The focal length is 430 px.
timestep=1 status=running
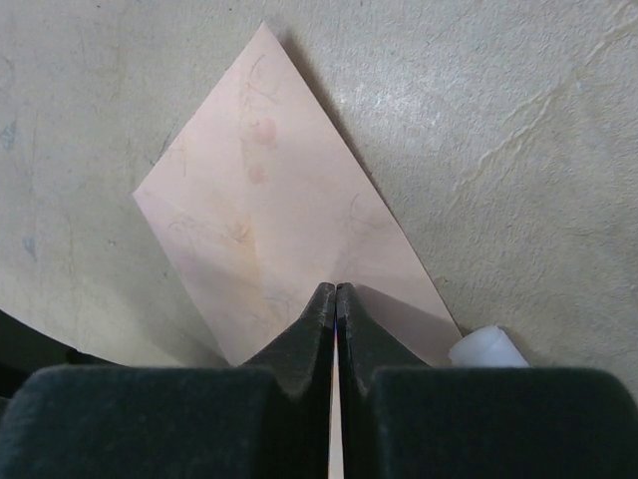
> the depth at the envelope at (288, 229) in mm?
163 millimeters
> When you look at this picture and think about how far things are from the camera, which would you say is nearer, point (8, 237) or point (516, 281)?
point (516, 281)
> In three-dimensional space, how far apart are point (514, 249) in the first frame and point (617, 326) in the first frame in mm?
33 millimeters
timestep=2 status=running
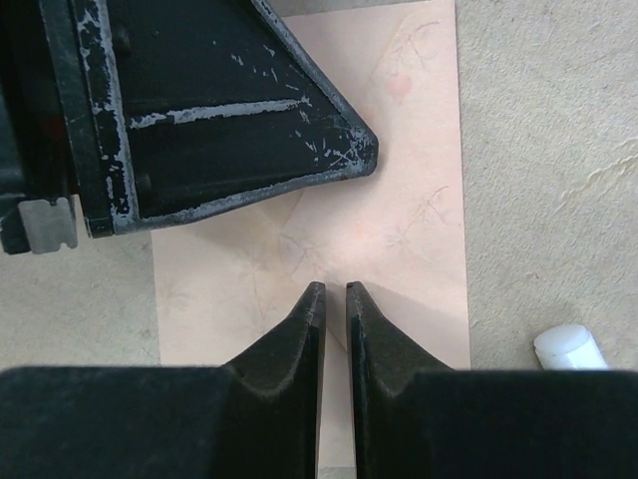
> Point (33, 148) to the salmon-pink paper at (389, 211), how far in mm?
104 millimeters
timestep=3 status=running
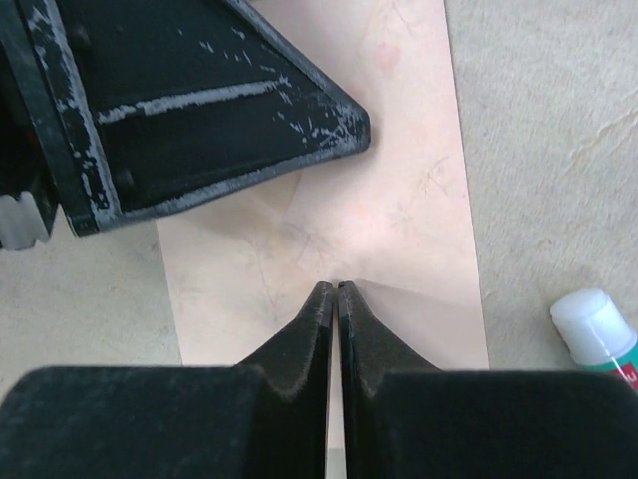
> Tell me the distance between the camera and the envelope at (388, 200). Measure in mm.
147 millimeters
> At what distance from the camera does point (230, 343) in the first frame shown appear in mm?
198 millimeters
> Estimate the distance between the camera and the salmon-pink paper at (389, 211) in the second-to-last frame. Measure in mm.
150 millimeters
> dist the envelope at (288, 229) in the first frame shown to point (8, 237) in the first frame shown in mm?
251 millimeters
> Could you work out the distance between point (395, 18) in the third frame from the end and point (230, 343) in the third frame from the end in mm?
147 millimeters
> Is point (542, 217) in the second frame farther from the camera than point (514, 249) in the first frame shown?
yes
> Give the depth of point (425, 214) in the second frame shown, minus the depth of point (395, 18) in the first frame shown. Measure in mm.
25 millimeters
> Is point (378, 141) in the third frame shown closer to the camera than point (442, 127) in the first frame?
no
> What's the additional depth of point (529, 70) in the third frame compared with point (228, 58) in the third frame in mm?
26 millimeters
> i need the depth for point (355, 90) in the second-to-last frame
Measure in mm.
149 millimeters
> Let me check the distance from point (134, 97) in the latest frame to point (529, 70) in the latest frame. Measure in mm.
116 millimeters
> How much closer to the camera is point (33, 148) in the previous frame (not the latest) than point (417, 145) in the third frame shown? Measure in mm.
66 millimeters
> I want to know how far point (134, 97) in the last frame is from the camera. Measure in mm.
97 millimeters
